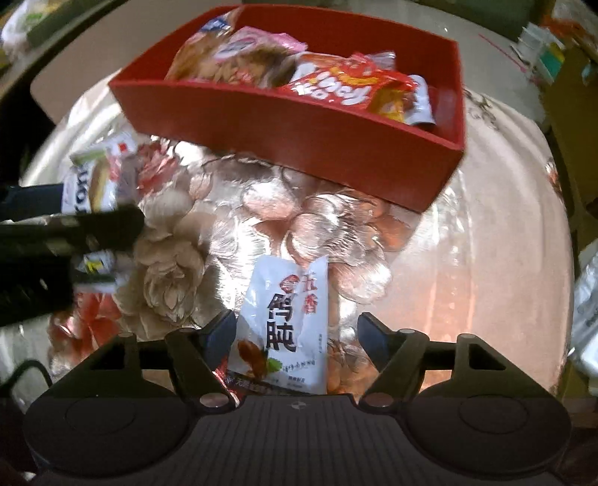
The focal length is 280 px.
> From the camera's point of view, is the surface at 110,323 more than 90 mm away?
yes
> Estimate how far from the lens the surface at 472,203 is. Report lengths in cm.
18.8 cm
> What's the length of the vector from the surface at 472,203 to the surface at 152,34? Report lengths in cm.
55.7 cm
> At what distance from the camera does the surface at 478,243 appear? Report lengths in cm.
17.6 cm
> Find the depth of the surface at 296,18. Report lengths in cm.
22.6 cm
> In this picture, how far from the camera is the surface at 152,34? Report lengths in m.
0.335 m
